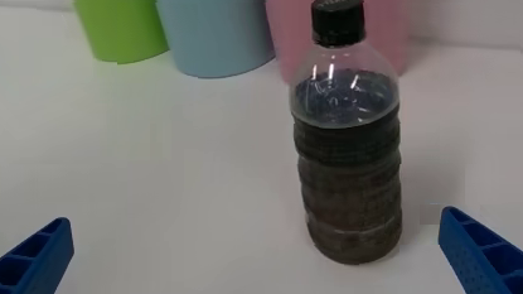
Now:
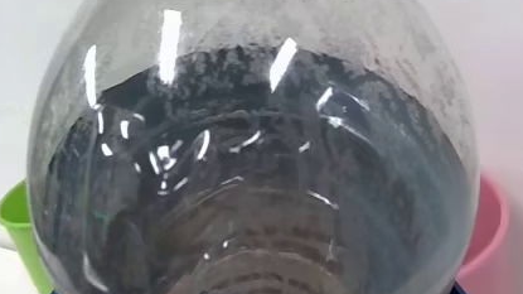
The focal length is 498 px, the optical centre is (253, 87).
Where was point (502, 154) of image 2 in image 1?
out of view
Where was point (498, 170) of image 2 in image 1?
out of view
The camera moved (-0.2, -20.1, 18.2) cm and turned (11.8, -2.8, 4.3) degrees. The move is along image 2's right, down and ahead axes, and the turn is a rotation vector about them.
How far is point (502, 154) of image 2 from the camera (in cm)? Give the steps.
Same point in image 1: out of view, so can't triangulate
Depth: about 36.2 cm
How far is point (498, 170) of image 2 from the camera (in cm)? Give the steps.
Same point in image 1: out of view, so can't triangulate
Depth: about 36.8 cm
